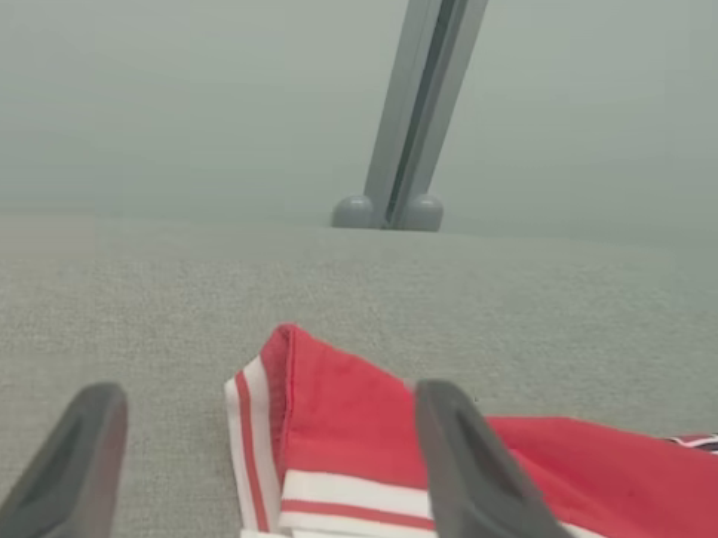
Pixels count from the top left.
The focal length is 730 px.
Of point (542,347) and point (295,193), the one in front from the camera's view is point (542,347).
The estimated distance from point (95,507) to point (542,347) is 28 cm.
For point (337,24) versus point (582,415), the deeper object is point (337,24).
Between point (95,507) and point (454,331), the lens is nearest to point (95,507).
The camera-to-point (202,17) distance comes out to 61 cm.
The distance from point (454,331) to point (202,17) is 40 cm.
